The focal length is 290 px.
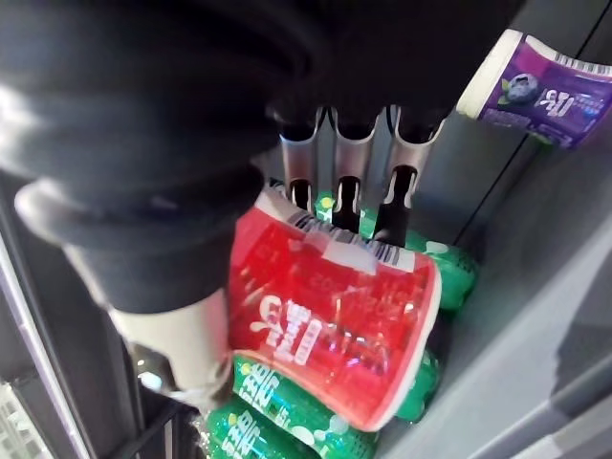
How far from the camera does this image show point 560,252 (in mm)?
116

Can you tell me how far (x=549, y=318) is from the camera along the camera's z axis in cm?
9.8

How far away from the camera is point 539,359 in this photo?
9.1cm

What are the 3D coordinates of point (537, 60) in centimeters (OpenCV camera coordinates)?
(15.3, -11.5, 18.2)

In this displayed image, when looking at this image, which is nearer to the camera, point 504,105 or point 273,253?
point 273,253

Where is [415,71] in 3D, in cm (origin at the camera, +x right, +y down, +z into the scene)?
(2.8, -4.0, 6.9)

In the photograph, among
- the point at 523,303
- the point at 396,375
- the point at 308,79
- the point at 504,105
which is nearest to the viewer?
the point at 308,79

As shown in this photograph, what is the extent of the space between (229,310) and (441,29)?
0.088 meters

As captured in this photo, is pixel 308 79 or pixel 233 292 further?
pixel 233 292

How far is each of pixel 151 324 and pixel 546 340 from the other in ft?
0.387

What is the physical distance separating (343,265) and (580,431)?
75 mm

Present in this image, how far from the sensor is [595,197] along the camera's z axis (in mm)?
115

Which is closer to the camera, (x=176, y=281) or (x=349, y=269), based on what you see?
(x=176, y=281)

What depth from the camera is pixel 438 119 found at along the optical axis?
111 mm

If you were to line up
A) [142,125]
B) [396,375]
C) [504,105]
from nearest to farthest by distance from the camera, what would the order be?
[142,125], [396,375], [504,105]

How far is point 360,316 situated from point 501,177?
304 millimetres

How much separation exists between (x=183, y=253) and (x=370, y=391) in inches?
2.73

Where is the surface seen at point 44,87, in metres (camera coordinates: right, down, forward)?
(-0.033, -0.020, 0.037)

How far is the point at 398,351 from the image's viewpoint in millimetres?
87

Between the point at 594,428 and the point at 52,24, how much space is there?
13.1 cm

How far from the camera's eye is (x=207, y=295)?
67mm

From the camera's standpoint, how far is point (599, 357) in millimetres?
70

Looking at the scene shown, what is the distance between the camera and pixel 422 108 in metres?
0.080
